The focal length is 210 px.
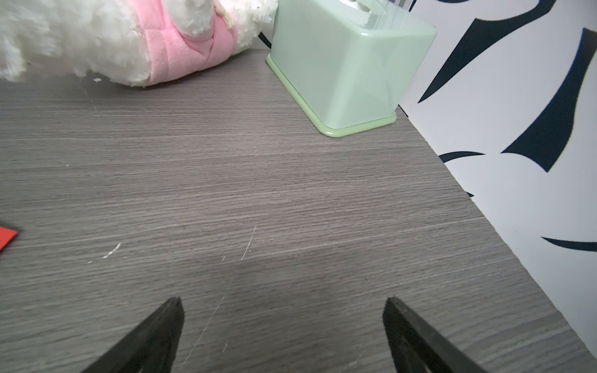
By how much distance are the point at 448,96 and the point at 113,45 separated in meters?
0.390

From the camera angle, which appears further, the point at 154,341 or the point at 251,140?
the point at 251,140

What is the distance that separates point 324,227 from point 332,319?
2.46 inches

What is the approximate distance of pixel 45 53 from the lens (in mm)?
146

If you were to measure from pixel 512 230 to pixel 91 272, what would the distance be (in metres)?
0.378

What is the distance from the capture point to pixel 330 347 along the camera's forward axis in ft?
0.425

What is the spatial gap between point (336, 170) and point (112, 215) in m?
0.195

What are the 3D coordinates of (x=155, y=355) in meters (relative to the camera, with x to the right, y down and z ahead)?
(-0.051, 0.061, 0.081)

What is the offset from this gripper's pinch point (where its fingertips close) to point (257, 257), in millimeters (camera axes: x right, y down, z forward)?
(-23, -3, 58)

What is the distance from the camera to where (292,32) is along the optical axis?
0.255 meters

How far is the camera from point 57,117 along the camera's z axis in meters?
0.197

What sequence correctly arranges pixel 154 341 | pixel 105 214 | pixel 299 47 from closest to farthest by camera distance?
pixel 154 341 < pixel 105 214 < pixel 299 47

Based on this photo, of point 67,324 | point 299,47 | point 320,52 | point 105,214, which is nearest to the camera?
point 67,324

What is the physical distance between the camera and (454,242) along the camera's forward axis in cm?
19.3

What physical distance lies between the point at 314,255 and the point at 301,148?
4.33 inches

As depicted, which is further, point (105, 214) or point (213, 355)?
point (105, 214)

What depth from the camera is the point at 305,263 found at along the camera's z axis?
157 mm

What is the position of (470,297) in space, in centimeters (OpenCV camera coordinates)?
(14.4, 8.0, 16.4)

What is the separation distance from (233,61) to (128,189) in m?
0.229

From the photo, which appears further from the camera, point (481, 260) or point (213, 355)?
point (481, 260)

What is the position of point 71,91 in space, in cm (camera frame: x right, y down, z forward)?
(-22.5, -9.4, 21.8)

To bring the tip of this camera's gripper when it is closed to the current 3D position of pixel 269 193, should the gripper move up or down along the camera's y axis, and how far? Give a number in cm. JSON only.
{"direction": "up", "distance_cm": 4.6}

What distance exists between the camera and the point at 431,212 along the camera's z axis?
0.210 meters

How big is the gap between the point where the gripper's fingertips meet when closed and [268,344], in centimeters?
5.0

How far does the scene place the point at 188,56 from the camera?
226 mm

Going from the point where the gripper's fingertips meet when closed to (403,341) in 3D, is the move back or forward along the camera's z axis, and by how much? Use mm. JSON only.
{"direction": "back", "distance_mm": 19}

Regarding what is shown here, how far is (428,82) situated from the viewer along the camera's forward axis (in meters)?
0.311
